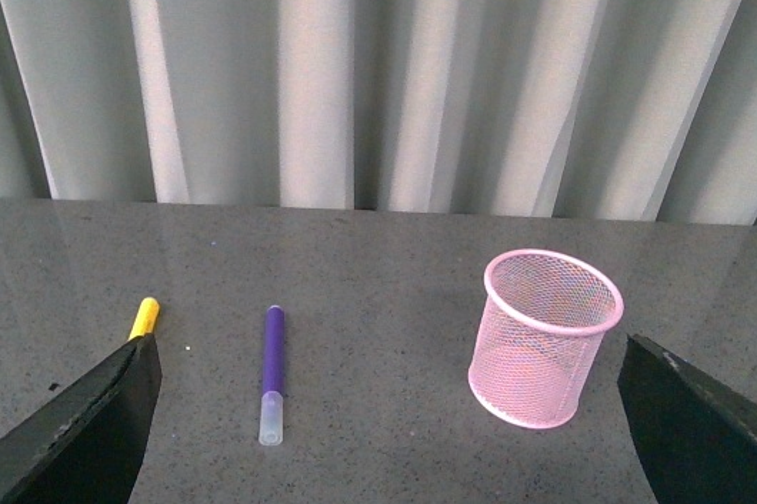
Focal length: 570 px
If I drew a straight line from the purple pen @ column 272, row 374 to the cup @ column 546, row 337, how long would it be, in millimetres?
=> 196
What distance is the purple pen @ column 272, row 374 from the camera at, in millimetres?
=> 425
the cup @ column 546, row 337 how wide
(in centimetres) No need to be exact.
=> 8
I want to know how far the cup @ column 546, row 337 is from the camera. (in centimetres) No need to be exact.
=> 35
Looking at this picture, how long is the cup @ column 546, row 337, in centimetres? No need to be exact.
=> 12
